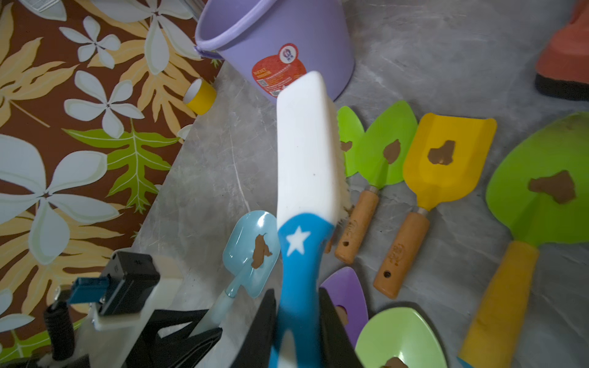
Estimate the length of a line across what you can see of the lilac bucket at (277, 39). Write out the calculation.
Real size ≈ 23.3 cm
Edge pixels: (198, 51), (352, 51)
Size in pixels = 352 - 198 = 154 px
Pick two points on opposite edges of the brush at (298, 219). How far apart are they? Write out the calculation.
Real size ≈ 3.0 cm
Edge pixels: (276, 219), (339, 220)
Size in pixels = sqrt((339 - 276)^2 + (220 - 219)^2) = 63 px
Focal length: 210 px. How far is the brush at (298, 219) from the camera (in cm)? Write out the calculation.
Distance = focal length * real size / size in pixels = 210 * 3.0 / 63 = 10.0 cm
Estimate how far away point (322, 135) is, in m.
0.108
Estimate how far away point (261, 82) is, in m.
0.299
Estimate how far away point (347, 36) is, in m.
0.315
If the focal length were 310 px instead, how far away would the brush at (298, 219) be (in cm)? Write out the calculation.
Distance = focal length * real size / size in pixels = 310 * 3.0 / 63 = 14.8 cm
